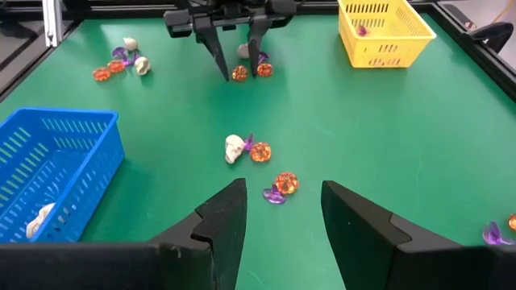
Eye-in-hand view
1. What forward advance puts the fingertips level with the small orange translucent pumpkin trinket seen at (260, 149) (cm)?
18.2 cm
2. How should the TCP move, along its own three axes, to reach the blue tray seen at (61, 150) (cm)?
24.3 cm to the left, then 5.4 cm down, then 18.4 cm forward
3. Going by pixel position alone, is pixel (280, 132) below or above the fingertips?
Above
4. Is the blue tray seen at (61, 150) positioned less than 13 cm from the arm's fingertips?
No
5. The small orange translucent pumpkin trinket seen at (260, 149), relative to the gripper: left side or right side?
Left
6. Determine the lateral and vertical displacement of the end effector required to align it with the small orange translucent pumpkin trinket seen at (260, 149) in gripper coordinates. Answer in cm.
1.1 cm to the left, then 5.2 cm down
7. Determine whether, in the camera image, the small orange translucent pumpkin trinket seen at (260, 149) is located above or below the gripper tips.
Above
